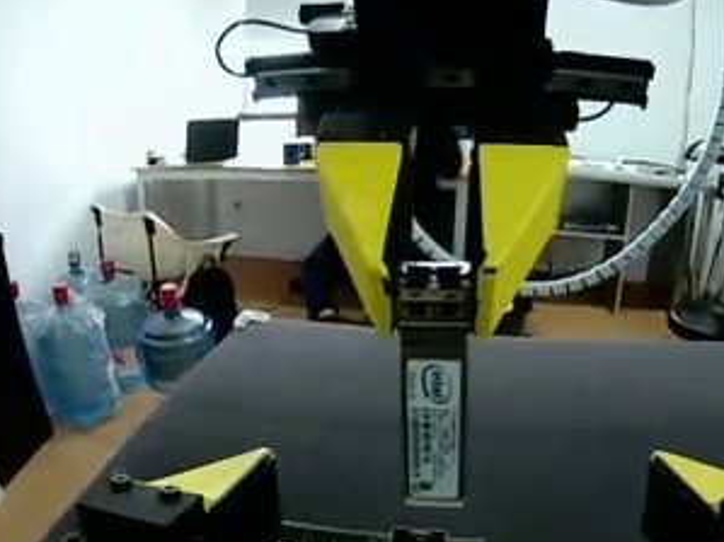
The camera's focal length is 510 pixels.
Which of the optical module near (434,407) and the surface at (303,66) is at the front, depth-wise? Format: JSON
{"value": "optical module near (434,407)"}
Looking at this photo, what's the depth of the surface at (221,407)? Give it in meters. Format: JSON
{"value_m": 0.5}
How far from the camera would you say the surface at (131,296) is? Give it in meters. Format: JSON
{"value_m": 1.8}
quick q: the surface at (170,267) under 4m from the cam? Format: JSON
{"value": true}
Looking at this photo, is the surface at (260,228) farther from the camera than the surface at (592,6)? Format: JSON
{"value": true}
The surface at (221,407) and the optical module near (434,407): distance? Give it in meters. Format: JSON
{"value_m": 0.4}
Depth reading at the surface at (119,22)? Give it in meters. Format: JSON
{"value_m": 2.2}
